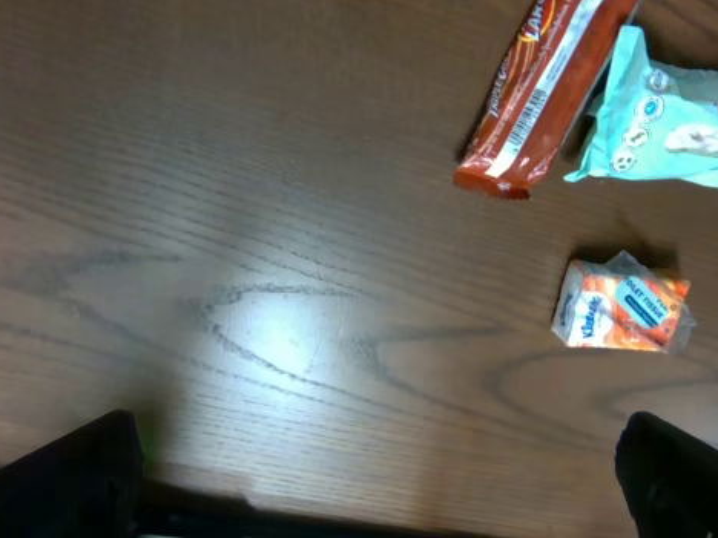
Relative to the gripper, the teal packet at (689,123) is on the right.
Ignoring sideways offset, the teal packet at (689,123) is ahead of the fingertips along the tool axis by 7.6 inches.
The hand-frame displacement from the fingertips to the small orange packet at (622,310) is 6.1 inches to the right, 3.6 inches down and 7.8 inches forward.
